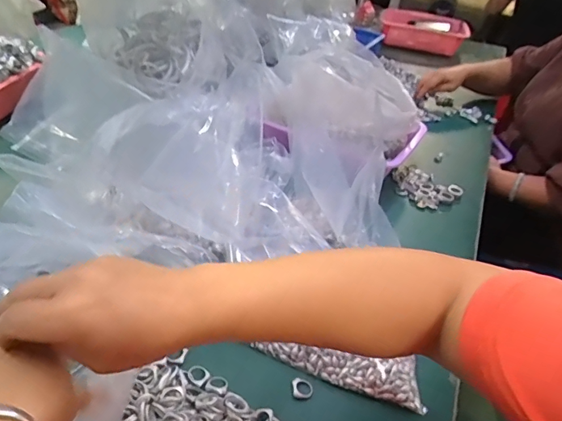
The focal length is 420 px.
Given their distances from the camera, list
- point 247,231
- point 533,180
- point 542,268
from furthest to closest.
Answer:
1. point 542,268
2. point 533,180
3. point 247,231

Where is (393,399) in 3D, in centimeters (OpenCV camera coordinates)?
(11.5, 19.4, 43.3)

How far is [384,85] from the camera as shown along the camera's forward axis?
2.674 ft

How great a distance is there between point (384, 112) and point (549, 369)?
510mm

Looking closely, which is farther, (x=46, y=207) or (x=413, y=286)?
(x=46, y=207)

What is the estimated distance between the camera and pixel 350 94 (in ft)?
2.207

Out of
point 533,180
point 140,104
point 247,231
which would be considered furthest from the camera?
point 533,180

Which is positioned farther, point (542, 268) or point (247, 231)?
point (542, 268)

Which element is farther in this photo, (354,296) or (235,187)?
(235,187)

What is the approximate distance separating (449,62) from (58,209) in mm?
1163

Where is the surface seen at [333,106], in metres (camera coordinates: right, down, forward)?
(0.087, -0.174, 0.712)

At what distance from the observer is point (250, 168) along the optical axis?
0.542 m

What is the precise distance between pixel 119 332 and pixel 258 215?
309mm

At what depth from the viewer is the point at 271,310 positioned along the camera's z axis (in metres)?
0.281

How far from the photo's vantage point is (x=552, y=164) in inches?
32.09

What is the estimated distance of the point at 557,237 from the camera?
0.910m

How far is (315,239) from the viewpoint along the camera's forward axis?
0.487 metres

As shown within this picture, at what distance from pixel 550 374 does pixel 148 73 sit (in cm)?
58.8

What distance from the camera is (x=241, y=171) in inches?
21.30

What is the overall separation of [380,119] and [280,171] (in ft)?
0.726

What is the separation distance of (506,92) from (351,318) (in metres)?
0.959

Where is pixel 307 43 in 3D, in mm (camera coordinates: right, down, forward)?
(60, -379, 969)

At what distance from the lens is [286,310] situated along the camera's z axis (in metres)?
0.283
